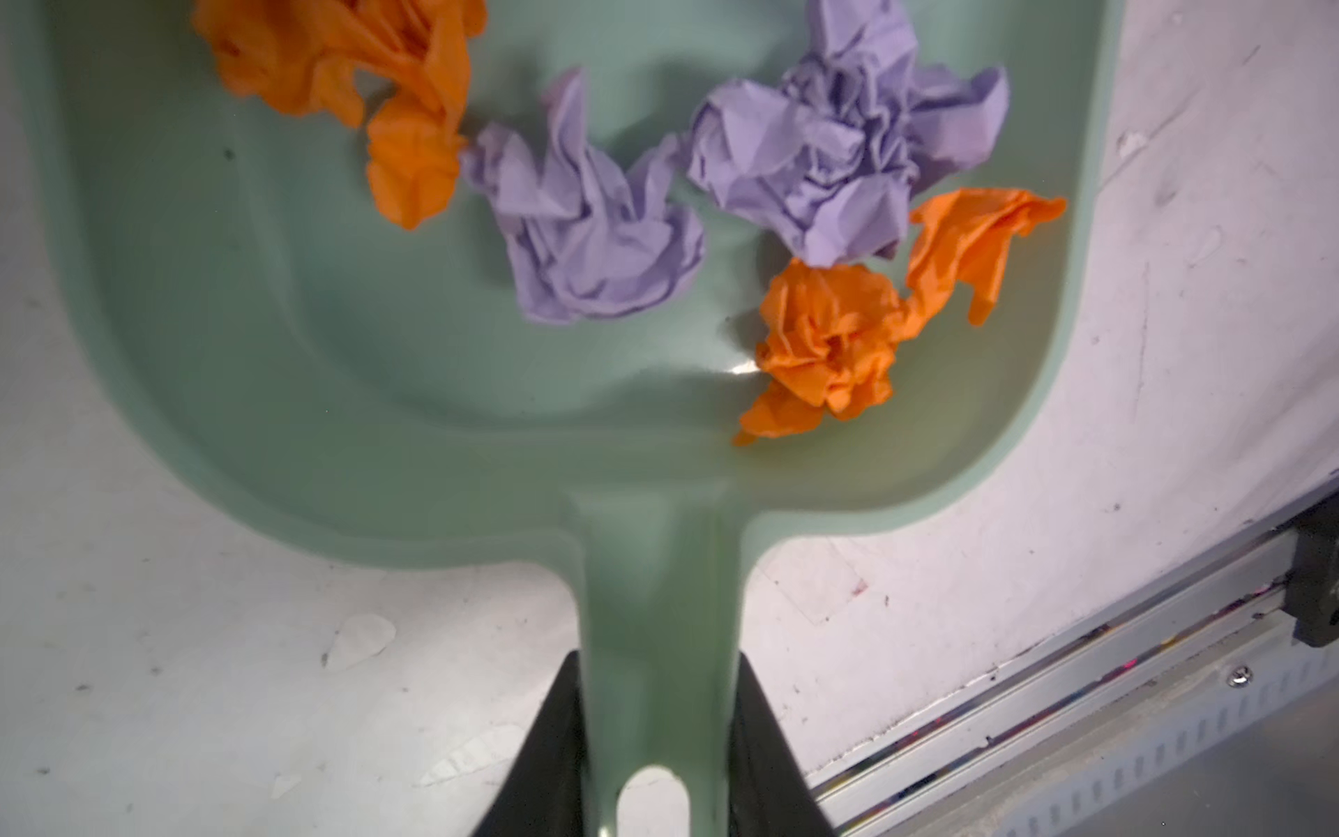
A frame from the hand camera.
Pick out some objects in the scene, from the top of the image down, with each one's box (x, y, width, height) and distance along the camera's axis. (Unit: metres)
- crumpled purple paper: [688, 0, 321, 267]; 0.081 m
- crumpled orange paper: [192, 0, 295, 229]; 0.069 m
- crumpled purple paper: [462, 68, 243, 256]; 0.080 m
- crumpled orange paper: [736, 189, 330, 255]; 0.087 m

